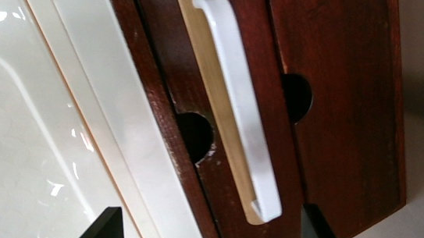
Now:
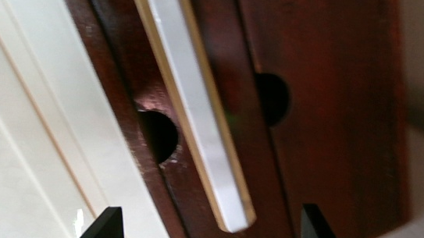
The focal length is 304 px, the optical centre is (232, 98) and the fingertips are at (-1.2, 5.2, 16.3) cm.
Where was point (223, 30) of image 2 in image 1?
[256, 35]
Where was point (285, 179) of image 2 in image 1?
[305, 171]
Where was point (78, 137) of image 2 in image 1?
[119, 142]
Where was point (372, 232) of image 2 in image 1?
[378, 216]
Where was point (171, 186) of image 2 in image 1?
[205, 184]
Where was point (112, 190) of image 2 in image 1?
[149, 192]
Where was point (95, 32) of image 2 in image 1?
[141, 38]
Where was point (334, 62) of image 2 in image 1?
[348, 62]
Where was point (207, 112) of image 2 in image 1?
[253, 111]
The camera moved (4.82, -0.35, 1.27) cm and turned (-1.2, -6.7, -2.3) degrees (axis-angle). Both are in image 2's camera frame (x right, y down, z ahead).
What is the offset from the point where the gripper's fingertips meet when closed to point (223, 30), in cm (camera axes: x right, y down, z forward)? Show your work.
Same point in image 1: (256, 35)
Lens distortion: small
Corrected for the turn = (256, 35) rotated by (1.2, 6.7, 2.3) degrees = (295, 29)
Disparity in x = 295 - 223 = 72 px
Pixels from centre = 295 - 232 = 63 px
Depth = (focal length · move right - pixels from centre · move ahead) / disparity = (304 · 4.82 - 63 · 1.27) / 72 = (1465.28 - 80.01) / 72 = 1385.27 / 72 = 19.2 cm
Right of the camera = (x - centre x) · depth / focal length = (223 - 232) · 19.2 / 304 = -0.6 cm
Down from the camera = (y - centre y) · depth / focal length = (30 - 98) · 19.2 / 304 = -4.3 cm
From the fingertips = (right, down, depth) - fingertips = (-0.6, -4.3, 19.2) - (-1.2, 5.2, 16.3) = (0.6, -9.5, 2.9) cm
Would closing now pinch that exact spot? no
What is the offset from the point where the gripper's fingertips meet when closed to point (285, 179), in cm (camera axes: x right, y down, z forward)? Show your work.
Same point in image 1: (305, 171)
Lens distortion: small
Corrected for the turn = (305, 171) rotated by (1.2, 6.7, 2.3) degrees = (340, 170)
Disparity in x = 340 - 285 = 55 px
Pixels from centre = 340 - 232 = 108 px
Depth = (focal length · move right - pixels from centre · move ahead) / disparity = (304 · 4.82 - 108 · 1.27) / 55 = (1465.28 - 137.16) / 55 = 1328.12 / 55 = 24.1 cm
Right of the camera = (x - centre x) · depth / focal length = (285 - 232) · 24.1 / 304 = 4.2 cm
Down from the camera = (y - centre y) · depth / focal length = (179 - 98) · 24.1 / 304 = 6.4 cm
From the fingertips = (right, down, depth) - fingertips = (4.2, 6.4, 24.1) - (-1.2, 5.2, 16.3) = (5.4, 1.2, 7.8) cm
Would closing now pinch that exact spot? no
